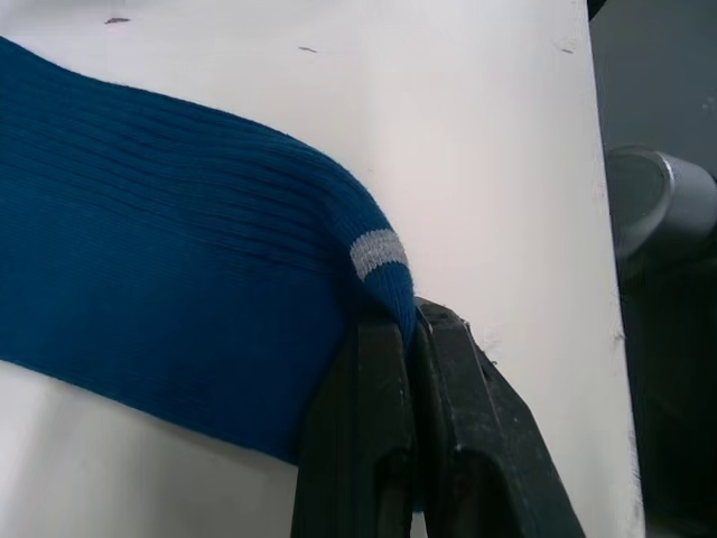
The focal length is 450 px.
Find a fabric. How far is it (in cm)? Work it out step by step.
Position in the image: (193, 257)
Opposite edges: (133, 406), (229, 114)
Apparent size = √((229 - 133)² + (406 - 114)²) = 307 px
True size ≈ 6.9 cm
Depth = focal length · true size / apparent size = 450 · 6.9 / 307 = 10.1 cm
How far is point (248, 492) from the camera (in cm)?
8.5
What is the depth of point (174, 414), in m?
0.087
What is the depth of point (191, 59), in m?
0.131
